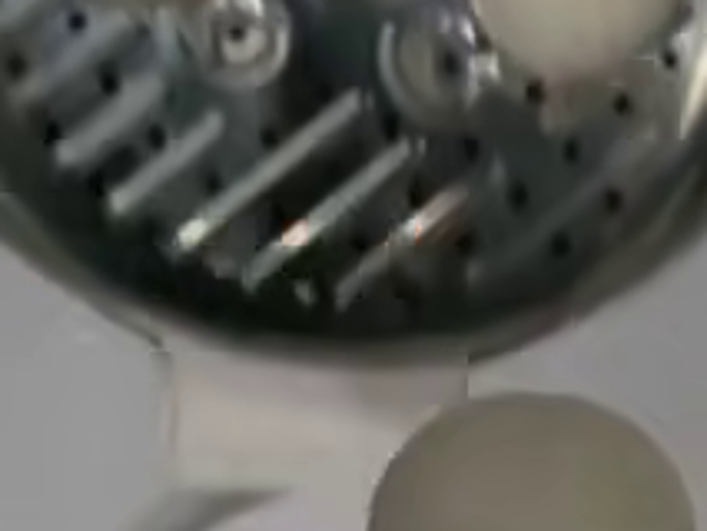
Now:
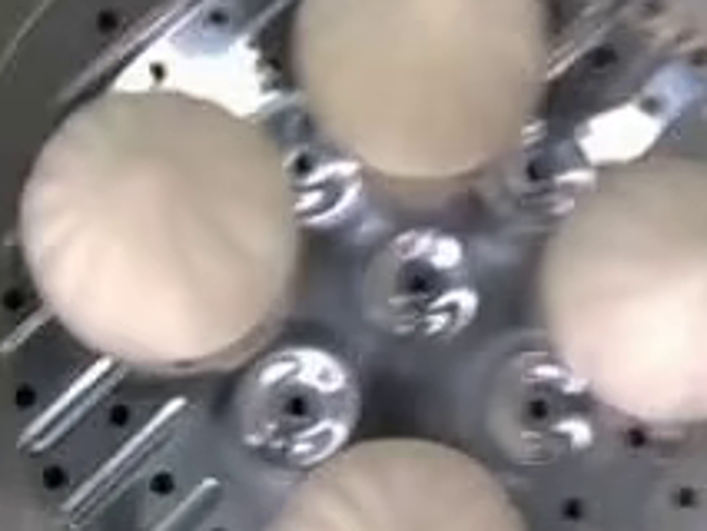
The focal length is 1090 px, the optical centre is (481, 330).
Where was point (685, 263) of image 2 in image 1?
out of view
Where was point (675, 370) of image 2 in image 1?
[569, 13]
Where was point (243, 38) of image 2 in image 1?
out of view
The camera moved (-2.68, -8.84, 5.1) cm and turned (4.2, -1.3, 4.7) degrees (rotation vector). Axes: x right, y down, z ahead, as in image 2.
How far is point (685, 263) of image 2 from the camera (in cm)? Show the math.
Same point in image 1: out of view, so can't triangulate
Depth by eye: about 29.4 cm
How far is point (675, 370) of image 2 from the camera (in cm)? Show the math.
Same point in image 1: (569, 13)
Lens distortion: small
With the camera's turn undone = (569, 13) rotated by (-4.2, 1.3, -4.7) degrees = (569, 90)
Disparity in y = 90 - 370 = -280 px
Pixels from centre = 90 - 330 = -240 px
Depth = (focal length * move down - pixels from centre * move ahead) / disparity = (1090 * (-8.84) - (-240) * 5.1) / (-280) = (-9635.6 - (-1224)) / (-280) = -8411.6 / (-280) = 30.0 cm
